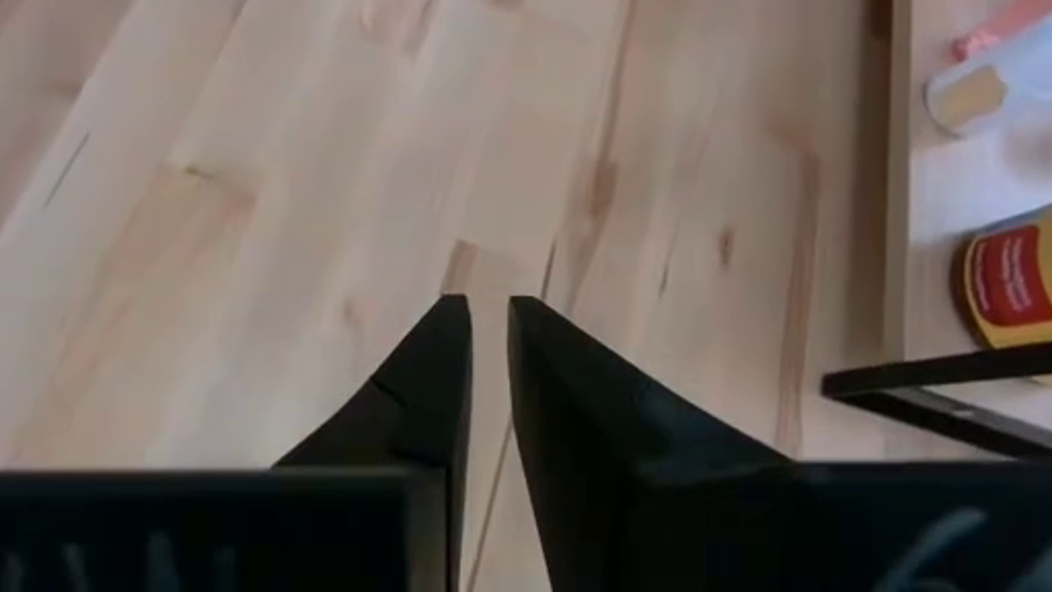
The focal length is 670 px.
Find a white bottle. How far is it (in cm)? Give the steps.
Position in the image: (1030, 70)
Opposite edges: (1003, 41), (1037, 107)
Size in the image = sqrt((1037 - 1003)**2 + (107 - 41)**2) = 74 px
Actual size ~ 3.1 cm
Distance = focal length * actual size / size in the image = 670 * 3.1 / 74 = 28.1 cm
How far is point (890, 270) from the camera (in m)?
0.296
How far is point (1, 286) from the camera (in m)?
0.259
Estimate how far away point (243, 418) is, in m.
0.260
